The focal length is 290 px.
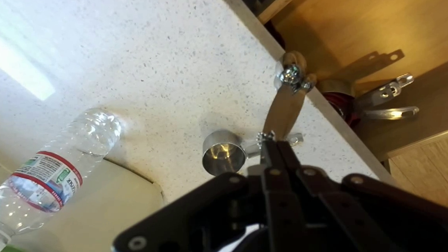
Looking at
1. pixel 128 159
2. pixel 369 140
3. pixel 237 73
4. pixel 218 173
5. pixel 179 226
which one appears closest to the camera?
pixel 179 226

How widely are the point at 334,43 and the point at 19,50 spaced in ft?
1.417

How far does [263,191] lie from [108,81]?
0.323 meters

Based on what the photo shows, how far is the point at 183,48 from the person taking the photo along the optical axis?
1.016 ft

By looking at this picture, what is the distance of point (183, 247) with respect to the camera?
0.085 m

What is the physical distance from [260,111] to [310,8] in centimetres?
17.0

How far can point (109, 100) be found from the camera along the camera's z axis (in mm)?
394

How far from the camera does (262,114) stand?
1.094 feet

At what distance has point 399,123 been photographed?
16.47 inches

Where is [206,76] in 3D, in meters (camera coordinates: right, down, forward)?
(-0.020, -0.055, 0.324)

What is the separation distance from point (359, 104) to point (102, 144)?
363 millimetres

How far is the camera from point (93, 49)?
34.8 centimetres

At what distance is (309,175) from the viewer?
0.126 meters

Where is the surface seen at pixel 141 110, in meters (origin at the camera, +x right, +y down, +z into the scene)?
(-0.112, -0.021, 0.389)

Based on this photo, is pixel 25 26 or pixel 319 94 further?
pixel 25 26

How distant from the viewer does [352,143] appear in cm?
33.4

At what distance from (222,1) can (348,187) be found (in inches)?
8.32

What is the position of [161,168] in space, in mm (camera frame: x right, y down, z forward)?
(-99, 67, 457)

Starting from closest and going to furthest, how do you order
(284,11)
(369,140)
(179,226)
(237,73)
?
(179,226) → (237,73) → (284,11) → (369,140)

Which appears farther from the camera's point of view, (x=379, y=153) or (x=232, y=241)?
(x=379, y=153)

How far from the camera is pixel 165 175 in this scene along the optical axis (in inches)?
18.34

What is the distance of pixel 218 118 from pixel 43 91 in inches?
10.73

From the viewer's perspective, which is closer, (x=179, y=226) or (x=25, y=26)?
(x=179, y=226)
